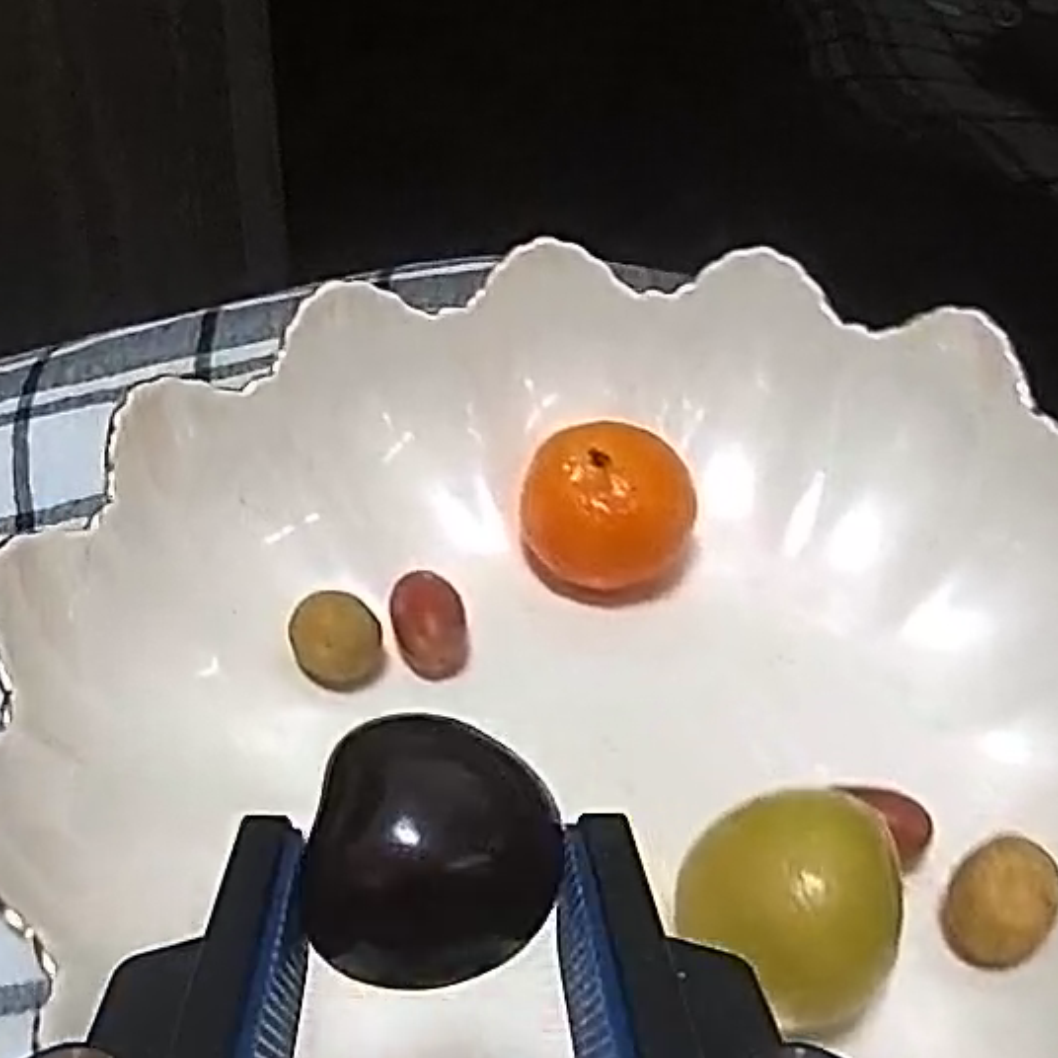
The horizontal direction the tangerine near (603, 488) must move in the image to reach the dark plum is left.
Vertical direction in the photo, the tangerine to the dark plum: down.
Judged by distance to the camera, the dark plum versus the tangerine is closer.
